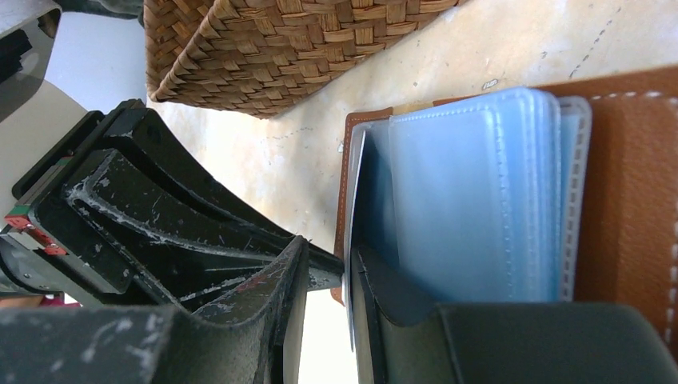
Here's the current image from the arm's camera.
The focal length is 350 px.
greater camera distance (the spot at pixel [269, 206], the spot at pixel [642, 28])	The spot at pixel [269, 206].
the spot at pixel [31, 33] distance from lens	4.2 inches.
the spot at pixel [181, 155] depth (from camera)	5.9 inches.
estimated depth of the spot at pixel [327, 38]	5.8 inches.
line length the spot at pixel [31, 33] to the spot at pixel [229, 232]	3.7 inches.
